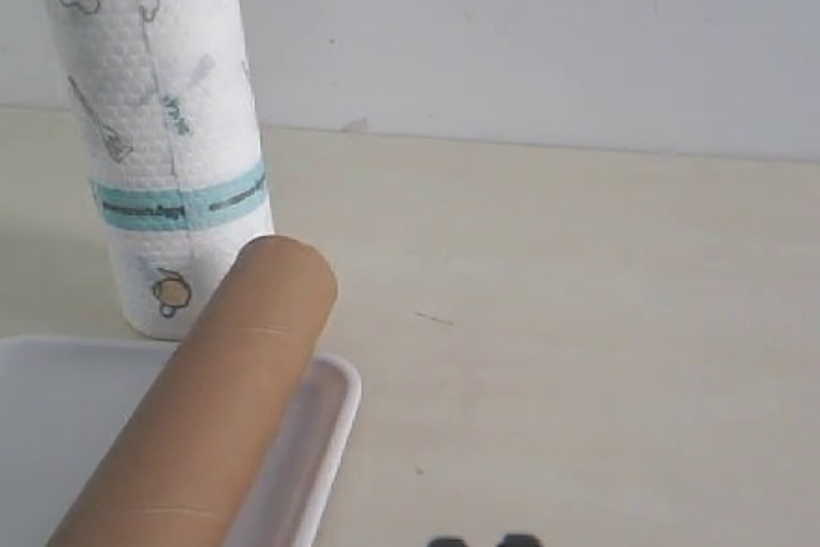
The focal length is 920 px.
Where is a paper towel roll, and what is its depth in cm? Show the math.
Position in the image: (143, 15)
Edge pixels: (87, 146), (253, 109)
Size in the image = √((253 − 87)² + (146 − 109)²) = 170 px
Real size ≈ 7.6 cm
Depth = focal length × real size ÷ size in the image = 920 × 7.6 ÷ 170 = 41.1 cm
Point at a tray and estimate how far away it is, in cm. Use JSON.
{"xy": [10, 431], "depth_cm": 41.0}
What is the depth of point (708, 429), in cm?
41.0
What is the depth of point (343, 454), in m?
0.397
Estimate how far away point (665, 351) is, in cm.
46.0
